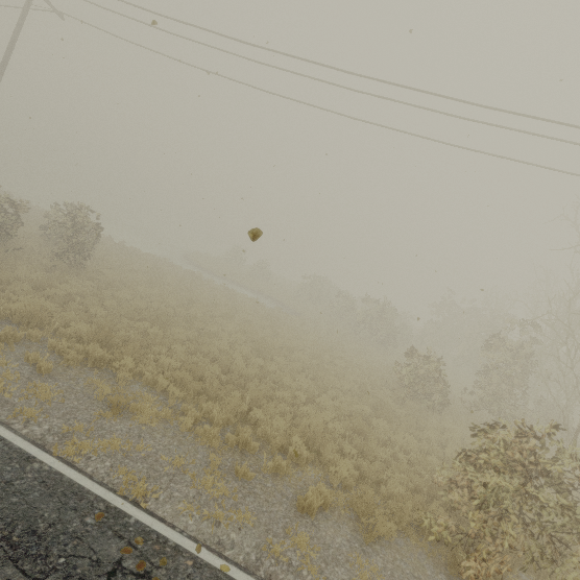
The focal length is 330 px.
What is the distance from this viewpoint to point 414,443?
10332mm

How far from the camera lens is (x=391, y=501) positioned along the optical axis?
7758 millimetres

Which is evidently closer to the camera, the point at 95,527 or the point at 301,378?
the point at 95,527

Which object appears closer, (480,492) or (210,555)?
(210,555)

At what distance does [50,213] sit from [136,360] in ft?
48.8

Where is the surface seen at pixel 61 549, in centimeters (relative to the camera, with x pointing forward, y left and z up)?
(419, 293, -334)

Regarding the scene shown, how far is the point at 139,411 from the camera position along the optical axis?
7.67m

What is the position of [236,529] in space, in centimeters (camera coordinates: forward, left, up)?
(554, 91, -412)

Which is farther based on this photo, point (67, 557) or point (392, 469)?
point (392, 469)

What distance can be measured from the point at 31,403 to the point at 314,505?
6.12m

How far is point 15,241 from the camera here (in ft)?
57.8

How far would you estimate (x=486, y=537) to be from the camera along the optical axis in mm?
5963

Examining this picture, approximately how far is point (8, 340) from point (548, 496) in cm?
1245

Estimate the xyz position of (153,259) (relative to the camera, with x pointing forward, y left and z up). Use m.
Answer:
(27.08, 10.79, 2.31)

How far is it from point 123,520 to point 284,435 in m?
4.22

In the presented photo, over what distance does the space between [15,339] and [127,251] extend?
17.5 metres

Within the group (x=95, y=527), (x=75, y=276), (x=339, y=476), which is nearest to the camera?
(x=95, y=527)

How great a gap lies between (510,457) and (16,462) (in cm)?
885

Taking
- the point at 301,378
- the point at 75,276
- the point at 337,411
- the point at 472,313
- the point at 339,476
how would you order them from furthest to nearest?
the point at 472,313 → the point at 75,276 → the point at 301,378 → the point at 337,411 → the point at 339,476

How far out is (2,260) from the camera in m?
14.8

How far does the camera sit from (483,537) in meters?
6.56

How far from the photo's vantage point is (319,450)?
887cm

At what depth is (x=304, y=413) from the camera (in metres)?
10.2
